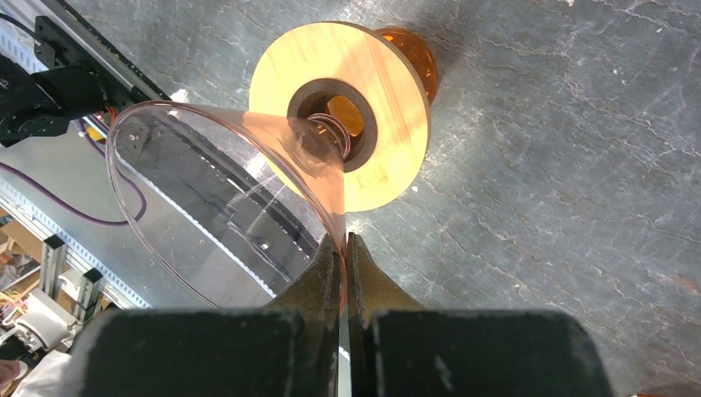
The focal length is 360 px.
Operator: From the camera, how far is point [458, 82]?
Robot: 31.3 cm
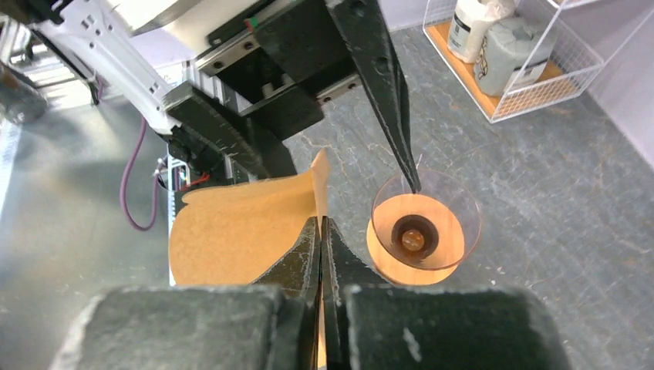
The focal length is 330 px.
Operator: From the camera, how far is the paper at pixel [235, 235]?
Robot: 15.2 cm
